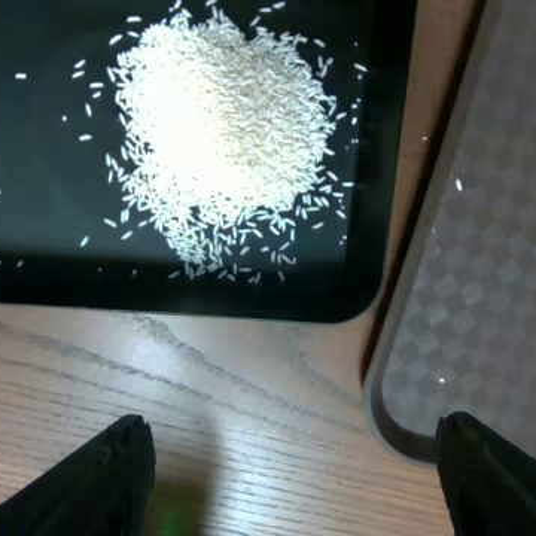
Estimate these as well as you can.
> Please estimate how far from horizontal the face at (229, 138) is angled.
0°
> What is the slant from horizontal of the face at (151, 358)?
0°
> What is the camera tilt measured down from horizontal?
79°
